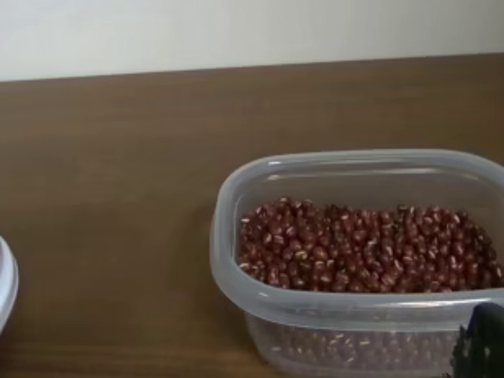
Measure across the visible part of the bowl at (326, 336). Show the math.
Actual size: about 12.0 cm
Edge pixels: (390, 151), (390, 377)
Size in pixels = 377 - 151 = 226 px
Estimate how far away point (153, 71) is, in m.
0.634
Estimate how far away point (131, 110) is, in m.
0.554
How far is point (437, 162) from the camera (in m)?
0.300
